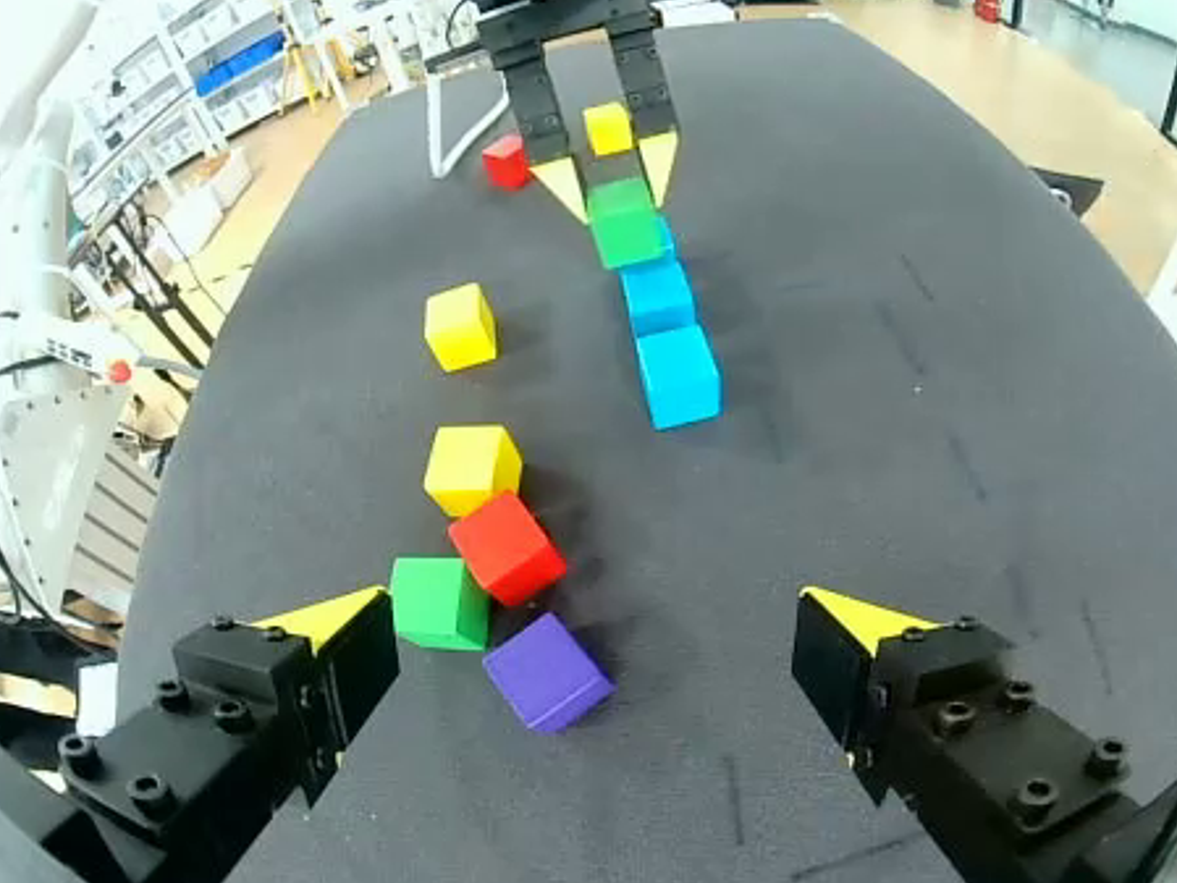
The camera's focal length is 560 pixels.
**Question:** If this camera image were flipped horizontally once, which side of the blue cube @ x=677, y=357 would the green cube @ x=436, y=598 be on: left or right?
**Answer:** right

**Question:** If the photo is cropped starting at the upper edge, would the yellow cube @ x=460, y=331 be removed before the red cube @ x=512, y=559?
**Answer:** yes

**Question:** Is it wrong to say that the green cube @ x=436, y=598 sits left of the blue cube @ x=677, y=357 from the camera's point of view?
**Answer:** no

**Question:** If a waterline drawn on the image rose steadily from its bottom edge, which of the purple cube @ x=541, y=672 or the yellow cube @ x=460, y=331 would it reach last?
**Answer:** the yellow cube

